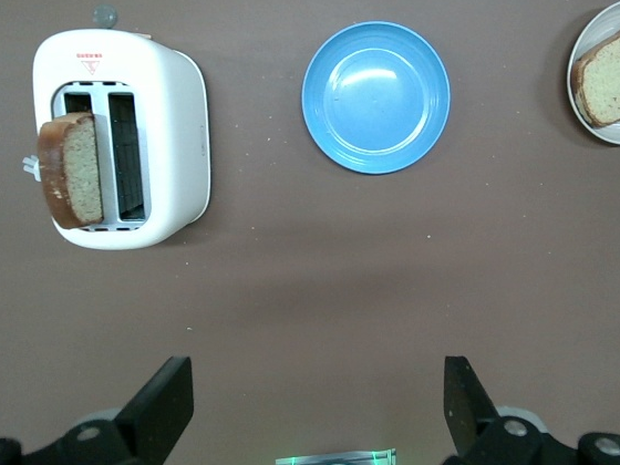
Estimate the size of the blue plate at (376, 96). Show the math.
True span ~ 19.7 cm
Edge pixels: (323, 150), (428, 44)
Span in pixels = sqrt((428 - 323)**2 + (150 - 44)**2) = 149 px
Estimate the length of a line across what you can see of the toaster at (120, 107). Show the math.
True span ~ 21.7 cm
Edge pixels: (115, 30), (130, 248)
Span in pixels = sqrt((130 - 115)**2 + (248 - 30)**2) = 219 px
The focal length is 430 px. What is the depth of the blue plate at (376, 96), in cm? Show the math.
Distance from the camera = focal length * true span / span in pixels = 430 * 19.7 / 149 = 56.9 cm
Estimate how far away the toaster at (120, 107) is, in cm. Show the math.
Distance from the camera = focal length * true span / span in pixels = 430 * 21.7 / 219 = 42.6 cm
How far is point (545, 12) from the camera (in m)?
0.59
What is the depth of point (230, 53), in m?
0.57
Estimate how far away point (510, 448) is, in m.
0.10
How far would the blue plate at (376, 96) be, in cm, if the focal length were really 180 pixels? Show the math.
Distance from the camera = focal length * true span / span in pixels = 180 * 19.7 / 149 = 23.8 cm
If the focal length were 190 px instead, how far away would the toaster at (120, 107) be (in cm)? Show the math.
Distance from the camera = focal length * true span / span in pixels = 190 * 21.7 / 219 = 18.8 cm
